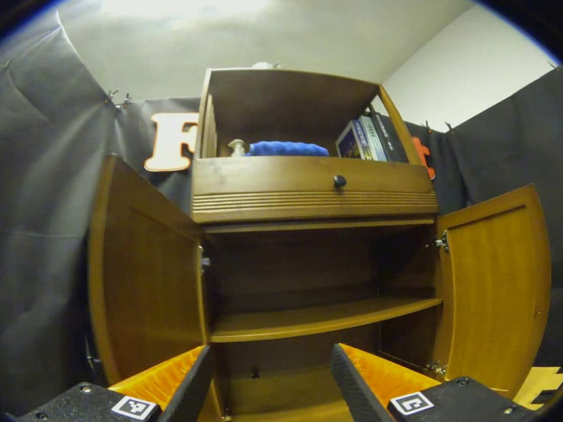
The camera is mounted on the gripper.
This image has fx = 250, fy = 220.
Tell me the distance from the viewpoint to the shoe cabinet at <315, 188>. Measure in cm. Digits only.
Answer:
44.7
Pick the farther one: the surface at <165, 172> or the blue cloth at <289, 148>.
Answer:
surface at <165, 172>
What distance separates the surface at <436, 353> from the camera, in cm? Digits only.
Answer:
41.5
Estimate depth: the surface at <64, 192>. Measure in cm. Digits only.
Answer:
45.6
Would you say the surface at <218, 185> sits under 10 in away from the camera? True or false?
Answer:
False
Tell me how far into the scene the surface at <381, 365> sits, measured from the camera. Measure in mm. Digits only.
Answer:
100
